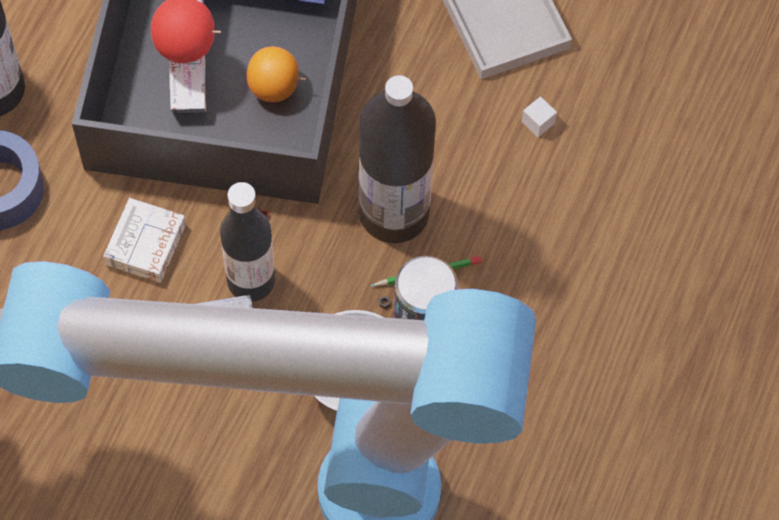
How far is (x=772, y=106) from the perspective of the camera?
2.60 meters

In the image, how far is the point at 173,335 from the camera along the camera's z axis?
2.07 meters

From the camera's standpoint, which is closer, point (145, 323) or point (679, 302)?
point (145, 323)

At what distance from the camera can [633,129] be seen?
2.58 metres

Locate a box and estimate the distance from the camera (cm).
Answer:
(144, 240), 247.7 cm

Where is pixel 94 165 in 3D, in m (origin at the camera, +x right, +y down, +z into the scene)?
(-0.369, -0.118, 2.530)

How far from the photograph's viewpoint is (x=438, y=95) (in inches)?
102.37

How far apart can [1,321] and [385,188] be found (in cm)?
49.0

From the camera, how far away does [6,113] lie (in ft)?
8.46

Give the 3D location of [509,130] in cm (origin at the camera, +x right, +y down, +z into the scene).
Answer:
(15.3, -16.5, 258.0)

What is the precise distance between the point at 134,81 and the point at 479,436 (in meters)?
0.84

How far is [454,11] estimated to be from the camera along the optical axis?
8.618 ft

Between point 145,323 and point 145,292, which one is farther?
point 145,292

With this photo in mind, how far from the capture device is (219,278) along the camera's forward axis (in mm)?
2487

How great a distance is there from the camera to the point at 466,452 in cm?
239.7

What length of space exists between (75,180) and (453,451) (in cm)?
58.9

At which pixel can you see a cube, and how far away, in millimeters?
[539, 117], 2554 millimeters

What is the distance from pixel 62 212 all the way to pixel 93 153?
3.37 inches

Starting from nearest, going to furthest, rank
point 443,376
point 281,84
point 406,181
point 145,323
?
point 443,376
point 145,323
point 406,181
point 281,84
